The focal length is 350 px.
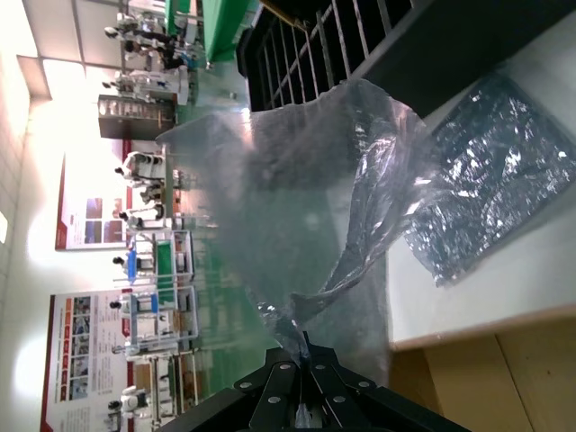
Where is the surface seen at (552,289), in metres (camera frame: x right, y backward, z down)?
(0.262, -0.343, 0.074)

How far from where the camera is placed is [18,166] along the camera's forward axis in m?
6.171

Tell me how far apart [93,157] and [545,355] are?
7720 mm

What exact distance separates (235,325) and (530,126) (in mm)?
4029

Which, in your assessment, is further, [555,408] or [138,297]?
[138,297]

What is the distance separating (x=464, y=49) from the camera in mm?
348

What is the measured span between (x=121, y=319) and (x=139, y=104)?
3.965 meters

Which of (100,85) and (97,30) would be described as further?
(100,85)

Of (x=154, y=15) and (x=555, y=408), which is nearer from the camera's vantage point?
(x=555, y=408)

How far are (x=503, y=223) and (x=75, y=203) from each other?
735.4 centimetres

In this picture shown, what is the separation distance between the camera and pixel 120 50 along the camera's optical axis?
6.229m

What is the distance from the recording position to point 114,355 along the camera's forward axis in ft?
19.317

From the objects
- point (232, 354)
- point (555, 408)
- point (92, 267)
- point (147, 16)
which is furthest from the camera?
point (92, 267)

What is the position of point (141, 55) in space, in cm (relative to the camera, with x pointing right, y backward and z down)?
(-234.4, -570.8, -259.0)

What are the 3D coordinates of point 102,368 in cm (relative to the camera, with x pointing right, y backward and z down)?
(-303.1, -577.8, 254.9)

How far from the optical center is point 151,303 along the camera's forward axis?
231.42 inches

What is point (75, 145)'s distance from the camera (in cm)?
677.0

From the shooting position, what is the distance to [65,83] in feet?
21.538

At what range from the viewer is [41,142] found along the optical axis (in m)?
6.568

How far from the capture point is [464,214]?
0.423m

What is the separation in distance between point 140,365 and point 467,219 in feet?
20.843

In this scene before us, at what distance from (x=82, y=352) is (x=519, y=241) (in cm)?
685.8

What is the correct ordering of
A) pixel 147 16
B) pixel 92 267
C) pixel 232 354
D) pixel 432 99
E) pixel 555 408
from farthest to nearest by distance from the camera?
pixel 92 267 → pixel 147 16 → pixel 232 354 → pixel 432 99 → pixel 555 408
